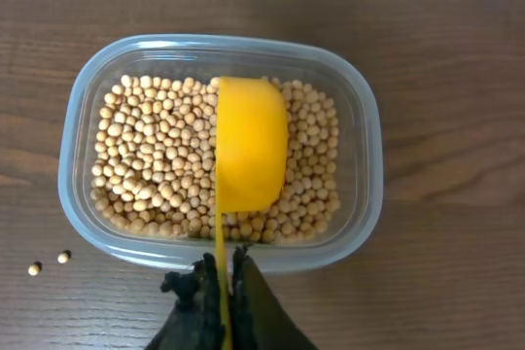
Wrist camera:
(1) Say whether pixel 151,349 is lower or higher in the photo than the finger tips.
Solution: Lower
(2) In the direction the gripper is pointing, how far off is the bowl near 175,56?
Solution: 4.3 in
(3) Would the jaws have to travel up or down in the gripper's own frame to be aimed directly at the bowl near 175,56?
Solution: Up
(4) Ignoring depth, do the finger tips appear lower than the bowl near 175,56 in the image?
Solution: Yes
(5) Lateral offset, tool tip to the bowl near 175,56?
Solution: Left by 0.9 in
